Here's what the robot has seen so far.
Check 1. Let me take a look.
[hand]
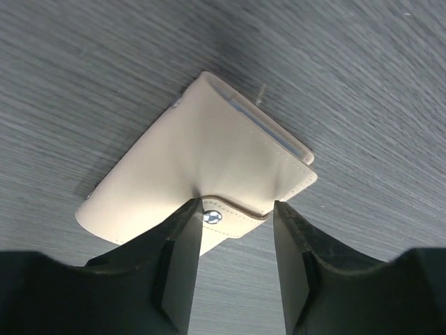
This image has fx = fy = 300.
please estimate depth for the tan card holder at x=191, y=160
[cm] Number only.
13.7

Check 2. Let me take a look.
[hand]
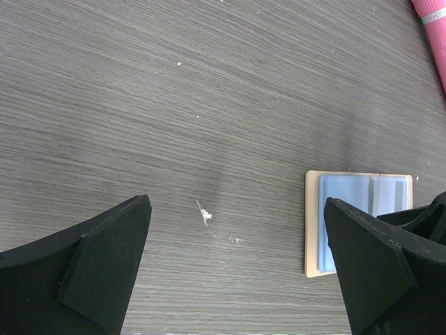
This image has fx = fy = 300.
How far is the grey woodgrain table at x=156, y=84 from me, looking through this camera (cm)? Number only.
24.4

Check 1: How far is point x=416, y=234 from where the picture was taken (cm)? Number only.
22.7

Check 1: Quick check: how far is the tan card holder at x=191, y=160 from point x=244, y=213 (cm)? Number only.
4.5

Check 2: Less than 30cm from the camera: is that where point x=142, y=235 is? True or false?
true

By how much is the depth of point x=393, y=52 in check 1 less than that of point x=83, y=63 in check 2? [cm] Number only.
10.3

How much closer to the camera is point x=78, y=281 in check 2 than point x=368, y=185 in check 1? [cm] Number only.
9.3

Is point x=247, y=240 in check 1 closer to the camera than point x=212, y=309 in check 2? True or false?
true

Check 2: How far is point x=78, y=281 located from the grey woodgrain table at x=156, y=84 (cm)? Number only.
18.5

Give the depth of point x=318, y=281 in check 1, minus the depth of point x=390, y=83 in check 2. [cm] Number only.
-28.3

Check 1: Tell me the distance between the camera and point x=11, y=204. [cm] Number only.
16.7

